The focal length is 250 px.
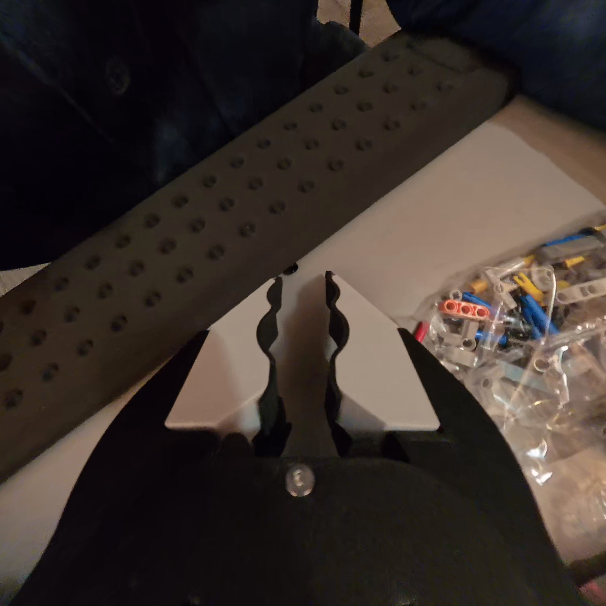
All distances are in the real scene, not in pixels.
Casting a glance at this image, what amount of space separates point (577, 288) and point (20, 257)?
322 millimetres

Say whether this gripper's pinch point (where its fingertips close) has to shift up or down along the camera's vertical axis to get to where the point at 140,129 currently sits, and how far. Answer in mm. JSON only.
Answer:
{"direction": "up", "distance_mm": 85}

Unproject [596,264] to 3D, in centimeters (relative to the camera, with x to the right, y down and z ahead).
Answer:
(16.2, -2.1, 14.0)

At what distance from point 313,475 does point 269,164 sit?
161mm

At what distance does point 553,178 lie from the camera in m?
0.161

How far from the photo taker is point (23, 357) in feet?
0.461

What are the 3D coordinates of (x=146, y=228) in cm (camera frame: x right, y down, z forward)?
(-9.5, -4.6, 15.5)

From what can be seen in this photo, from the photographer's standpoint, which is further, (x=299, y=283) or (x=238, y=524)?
(x=299, y=283)

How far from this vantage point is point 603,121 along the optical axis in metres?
0.154

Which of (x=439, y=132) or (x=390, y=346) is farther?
(x=439, y=132)

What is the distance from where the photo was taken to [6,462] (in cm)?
13.7

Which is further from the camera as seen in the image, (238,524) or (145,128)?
(145,128)

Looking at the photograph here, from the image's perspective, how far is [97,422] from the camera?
15.2 centimetres

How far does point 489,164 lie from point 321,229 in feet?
0.397

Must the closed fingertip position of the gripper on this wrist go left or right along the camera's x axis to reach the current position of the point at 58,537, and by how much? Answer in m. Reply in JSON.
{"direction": "left", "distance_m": 0.044}

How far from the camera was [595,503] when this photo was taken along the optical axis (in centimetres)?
12.3

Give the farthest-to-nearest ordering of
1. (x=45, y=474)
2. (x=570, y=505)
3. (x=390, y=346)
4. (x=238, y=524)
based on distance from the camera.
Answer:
1. (x=45, y=474)
2. (x=570, y=505)
3. (x=390, y=346)
4. (x=238, y=524)

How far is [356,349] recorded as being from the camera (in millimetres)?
85

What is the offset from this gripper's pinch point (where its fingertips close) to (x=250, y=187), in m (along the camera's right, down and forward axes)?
(-0.032, -0.055, 0.001)

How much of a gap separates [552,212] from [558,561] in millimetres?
186

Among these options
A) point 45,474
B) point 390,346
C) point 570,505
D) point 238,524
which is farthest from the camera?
point 45,474

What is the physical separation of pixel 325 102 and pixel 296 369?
0.559 ft

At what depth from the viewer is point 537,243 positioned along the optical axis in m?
0.153

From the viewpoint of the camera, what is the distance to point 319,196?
14.8 centimetres

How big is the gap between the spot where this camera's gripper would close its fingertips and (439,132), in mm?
122

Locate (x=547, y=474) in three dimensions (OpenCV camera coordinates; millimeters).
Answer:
(123, 86, 127)

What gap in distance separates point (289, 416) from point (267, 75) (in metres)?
0.223
